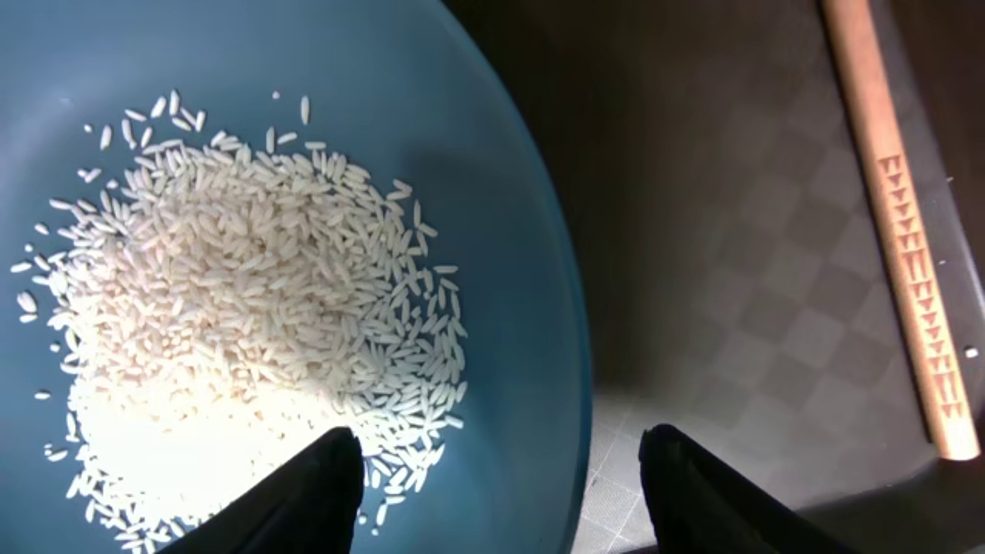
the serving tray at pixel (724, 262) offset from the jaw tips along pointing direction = 4.3 cm
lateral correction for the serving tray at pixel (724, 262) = right
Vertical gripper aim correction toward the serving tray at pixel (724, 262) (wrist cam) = up
